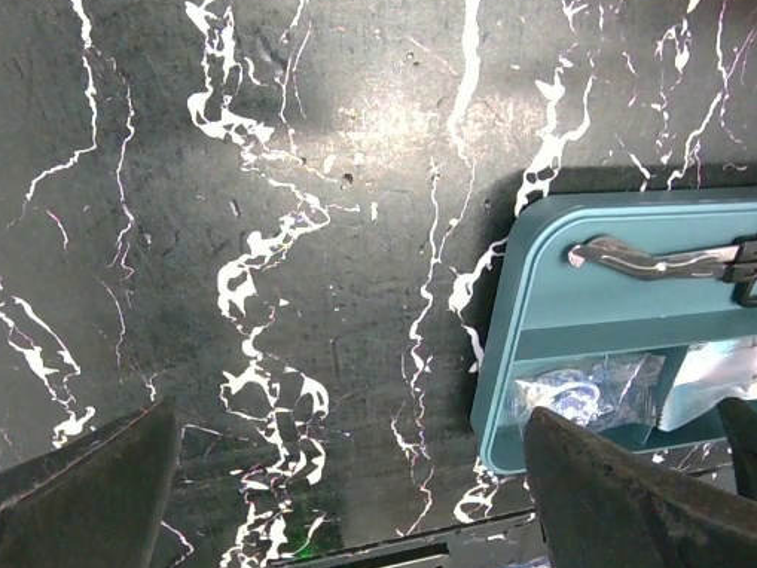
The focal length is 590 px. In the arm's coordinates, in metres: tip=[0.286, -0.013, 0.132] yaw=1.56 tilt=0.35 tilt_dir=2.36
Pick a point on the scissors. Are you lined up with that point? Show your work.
Scissors: at (741, 263)
Going straight down, the gripper lands at: (283, 226)
Offset right in the image ~ 0.234 m
Offset up in the image ~ -0.041 m
Image right, in the arm's axes = (cos(yaw), sin(yaw)) = (cos(1.56), sin(1.56)) = (0.011, 1.000)
Image up, in the arm's axes = (-sin(yaw), cos(yaw)) = (-1.000, 0.011)
Move = offset right * image right + offset up * image up = 0.234 * (0.011, 1.000) + (-0.041) * (-1.000, 0.011) = (0.044, 0.234) m
Goal = tip + move = (0.286, -0.013) + (0.044, 0.234) = (0.330, 0.221) m
Distance to move = sqrt(0.044**2 + 0.234**2) = 0.238 m
Lined up (within 0.02 m)? 0.238 >= 0.02, so no
